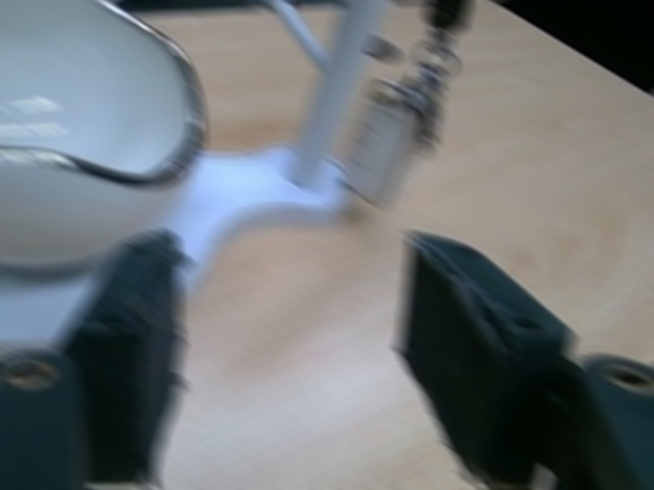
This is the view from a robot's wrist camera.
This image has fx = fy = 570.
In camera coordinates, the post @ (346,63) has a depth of 0.28 m.
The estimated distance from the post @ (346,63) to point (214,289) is 0.13 m.
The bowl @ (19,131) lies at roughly 0.25 m from the camera.
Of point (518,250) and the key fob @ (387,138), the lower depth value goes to the key fob @ (387,138).
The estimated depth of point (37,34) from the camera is 0.25 m.
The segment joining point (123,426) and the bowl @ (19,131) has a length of 0.23 m.
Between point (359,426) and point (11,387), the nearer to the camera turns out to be point (11,387).
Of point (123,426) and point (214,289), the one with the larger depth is point (214,289).
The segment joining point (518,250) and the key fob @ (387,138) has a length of 0.12 m.
